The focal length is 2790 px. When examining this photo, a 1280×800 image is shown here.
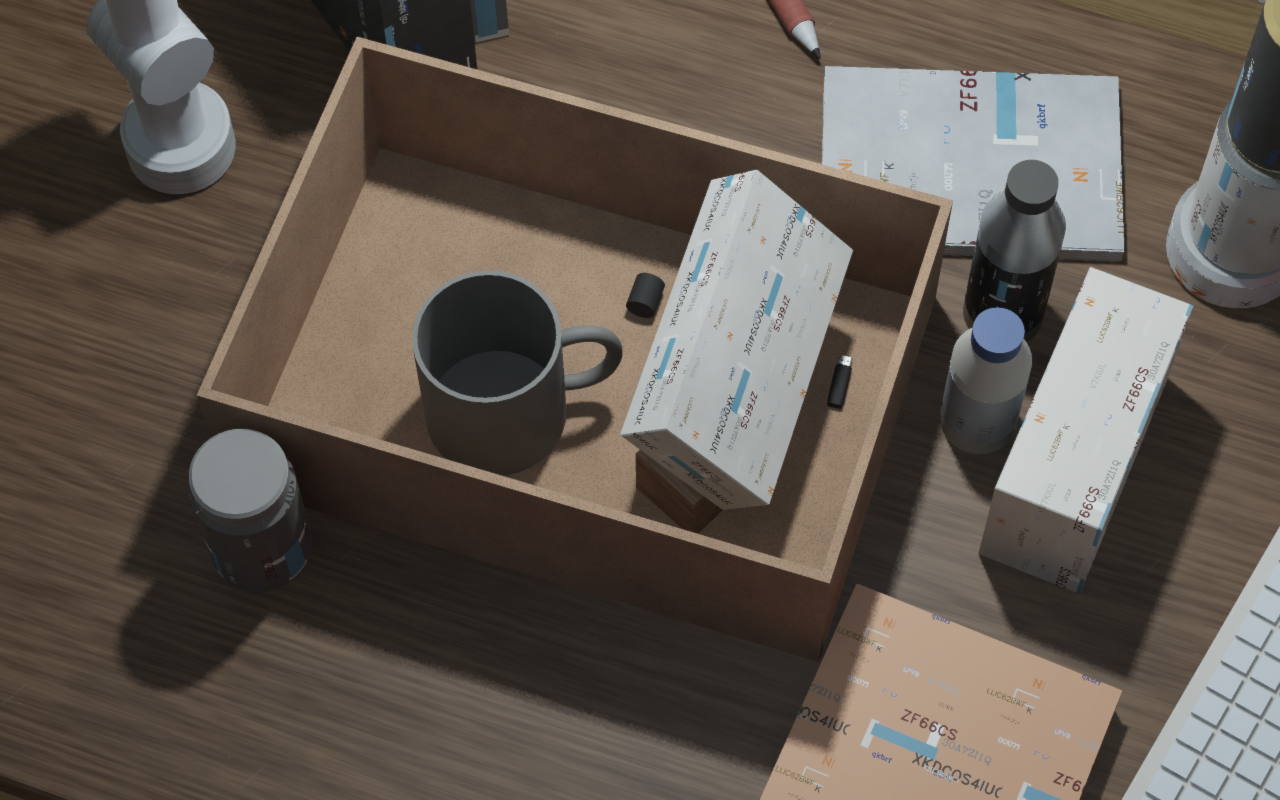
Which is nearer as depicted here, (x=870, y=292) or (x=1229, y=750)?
(x=1229, y=750)

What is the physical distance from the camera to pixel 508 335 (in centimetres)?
172.9

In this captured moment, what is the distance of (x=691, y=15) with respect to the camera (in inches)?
73.60

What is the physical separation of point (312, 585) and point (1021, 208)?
47.9 cm

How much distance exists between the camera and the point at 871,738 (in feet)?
5.300

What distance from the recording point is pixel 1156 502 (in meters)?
1.706

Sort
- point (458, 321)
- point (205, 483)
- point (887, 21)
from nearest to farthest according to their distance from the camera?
point (205, 483)
point (458, 321)
point (887, 21)

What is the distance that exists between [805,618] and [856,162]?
0.341m

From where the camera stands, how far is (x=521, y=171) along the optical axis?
1.789 m

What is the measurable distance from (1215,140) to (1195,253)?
0.334 ft

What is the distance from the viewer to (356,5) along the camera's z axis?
1774 millimetres

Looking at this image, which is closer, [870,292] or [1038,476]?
[1038,476]

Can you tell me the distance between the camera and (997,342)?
1624mm

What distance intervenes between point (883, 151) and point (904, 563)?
0.284 metres

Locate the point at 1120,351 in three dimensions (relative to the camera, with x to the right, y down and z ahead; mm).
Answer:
(283, -29, 1646)

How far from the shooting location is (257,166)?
181.9cm

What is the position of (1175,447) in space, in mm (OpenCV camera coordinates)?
(330, 29, 1723)
